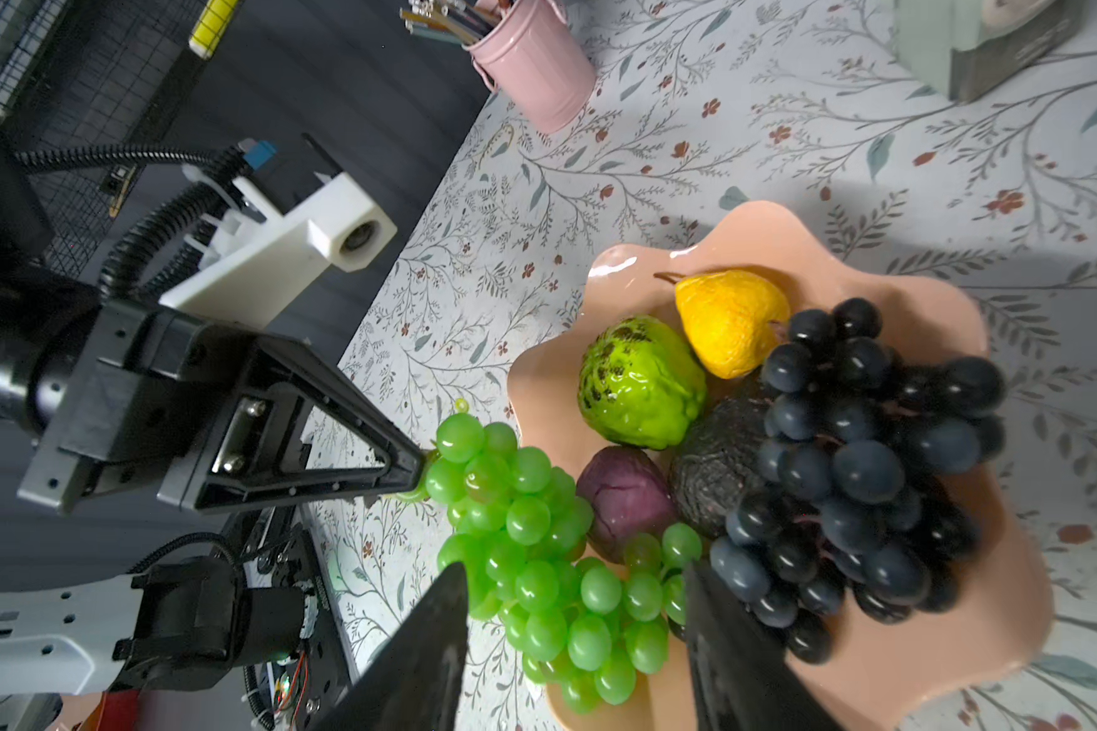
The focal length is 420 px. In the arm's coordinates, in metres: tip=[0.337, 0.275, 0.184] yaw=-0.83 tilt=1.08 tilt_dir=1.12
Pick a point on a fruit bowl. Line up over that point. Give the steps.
Fruit bowl: at (890, 666)
Going straight down, the gripper lands at: (763, 586)
Offset right in the image ≈ 0.049 m
Offset up in the image ≈ -0.025 m
Image right, in the arm's axes = (cos(yaw), sin(yaw)) = (cos(-0.83), sin(-0.83)) = (0.675, -0.738)
Image up, in the arm's axes = (-sin(yaw), cos(yaw)) = (0.738, 0.675)
Move = offset right × image right + offset up × image up = 0.049 × (0.675, -0.738) + (-0.025) × (0.738, 0.675) = (0.015, -0.053) m
New position = tip + move = (0.337, 0.275) + (0.015, -0.053) = (0.352, 0.222) m
Length of the move = √(0.015² + (-0.053)²) = 0.055 m
Lined up to begin with (within 0.02 m)? 0.055 ≥ 0.02, so no
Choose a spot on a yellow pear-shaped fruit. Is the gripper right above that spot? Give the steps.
Yellow pear-shaped fruit: at (728, 304)
Going straight down, the gripper lands at: (763, 586)
Offset right in the image ≈ 0.025 m, after correcting for the viewing angle (in raw pixels, the point is left of the landing spot)
Offset up in the image ≈ 0.114 m
Image right, in the arm's axes = (cos(yaw), sin(yaw)) = (cos(-0.83), sin(-0.83)) = (0.675, -0.738)
Image up, in the arm's axes = (-sin(yaw), cos(yaw)) = (0.738, 0.675)
Move = offset right × image right + offset up × image up = 0.025 × (0.675, -0.738) + 0.114 × (0.738, 0.675) = (0.101, 0.059) m
New position = tip + move = (0.337, 0.275) + (0.101, 0.059) = (0.438, 0.334) m
Length of the move = √(0.101² + 0.059²) = 0.117 m
Lined up (within 0.02 m)? 0.117 ≥ 0.02, so no
